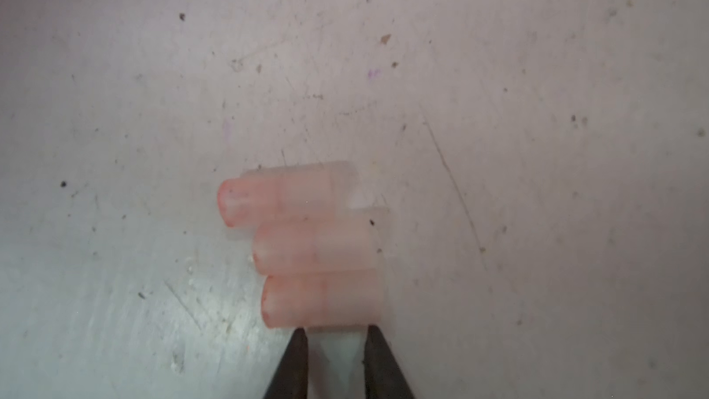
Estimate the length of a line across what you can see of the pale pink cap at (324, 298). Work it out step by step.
Real span ≈ 4.0 cm
Edge pixels: (261, 302), (382, 296)
Span in pixels = √((382 - 261)² + (302 - 296)²) = 121 px
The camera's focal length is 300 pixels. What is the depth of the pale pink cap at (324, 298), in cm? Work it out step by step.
Depth = focal length × real span / span in pixels = 300 × 4.0 / 121 = 9.9 cm
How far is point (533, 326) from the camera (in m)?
0.093
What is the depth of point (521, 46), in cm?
10.1
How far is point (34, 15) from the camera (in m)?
0.121
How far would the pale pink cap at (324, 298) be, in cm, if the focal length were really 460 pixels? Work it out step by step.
Depth = focal length × real span / span in pixels = 460 × 4.0 / 121 = 15.2 cm
